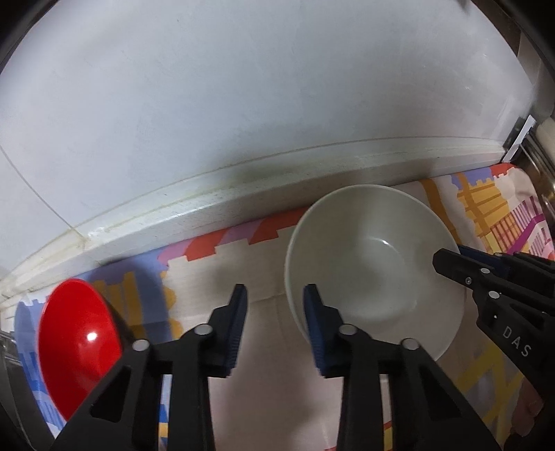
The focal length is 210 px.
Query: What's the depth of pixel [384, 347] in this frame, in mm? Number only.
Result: 69
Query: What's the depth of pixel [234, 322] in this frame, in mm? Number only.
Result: 87
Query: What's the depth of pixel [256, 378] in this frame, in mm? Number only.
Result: 124
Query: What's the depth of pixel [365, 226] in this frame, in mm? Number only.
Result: 151
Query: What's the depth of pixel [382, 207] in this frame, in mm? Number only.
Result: 140
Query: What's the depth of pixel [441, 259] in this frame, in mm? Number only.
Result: 111
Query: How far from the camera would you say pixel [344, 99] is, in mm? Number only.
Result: 116
